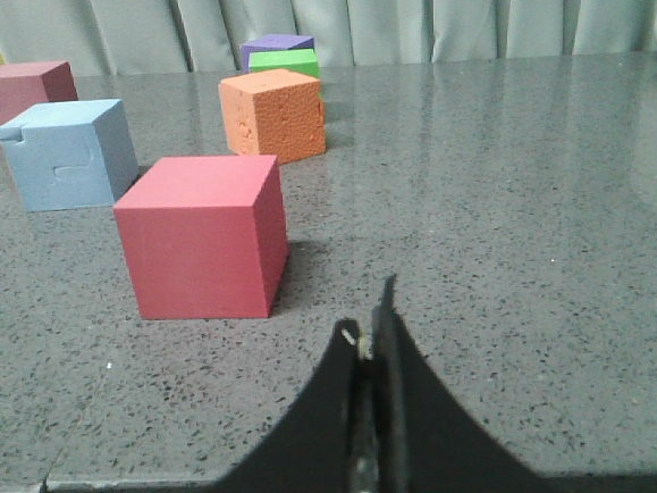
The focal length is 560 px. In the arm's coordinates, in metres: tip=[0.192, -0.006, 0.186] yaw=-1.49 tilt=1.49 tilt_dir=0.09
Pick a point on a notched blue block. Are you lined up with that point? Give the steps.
Notched blue block: at (68, 153)
Where the gripper would land if lowered vertically: below the image
Offset right in the image ≈ -0.201 m
Offset up in the image ≈ 0.258 m
Image right, in the arm's axes = (cos(yaw), sin(yaw)) = (cos(-1.49), sin(-1.49)) = (0.081, -0.997)
Image up, in the arm's axes = (-sin(yaw), cos(yaw)) = (0.997, 0.081)
Move = offset right * image right + offset up * image up = -0.201 * (0.081, -0.997) + 0.258 * (0.997, 0.081) = (0.241, 0.221) m
Target = tip + move = (0.192, -0.006) + (0.241, 0.221) = (0.433, 0.215) m
Distance to move = sqrt(0.241^2 + 0.221^2) = 0.327 m
Lined up (within 0.02 m)? 0.327 >= 0.02, so no
